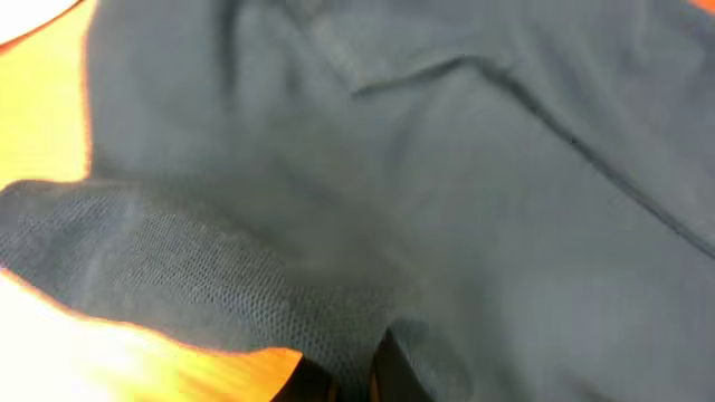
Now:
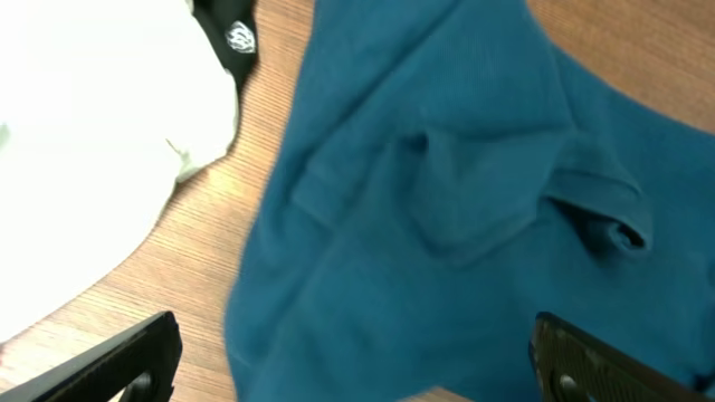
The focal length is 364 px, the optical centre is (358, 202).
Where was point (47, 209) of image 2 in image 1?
out of view
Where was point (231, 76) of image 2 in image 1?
out of view
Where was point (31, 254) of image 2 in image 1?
out of view
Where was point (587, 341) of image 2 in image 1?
on the gripper
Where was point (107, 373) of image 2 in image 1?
on the gripper
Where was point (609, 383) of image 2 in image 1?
on the gripper
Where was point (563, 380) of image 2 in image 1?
on the gripper
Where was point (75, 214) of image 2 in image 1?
out of view
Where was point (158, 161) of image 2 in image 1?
out of view
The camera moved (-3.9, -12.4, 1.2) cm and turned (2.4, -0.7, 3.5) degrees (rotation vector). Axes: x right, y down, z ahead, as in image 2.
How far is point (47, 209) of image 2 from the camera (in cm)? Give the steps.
In image 1: out of view, so can't triangulate
Depth ≈ 18.5 cm
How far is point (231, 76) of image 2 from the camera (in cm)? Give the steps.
In image 1: out of view, so can't triangulate
Depth ≈ 20.1 cm
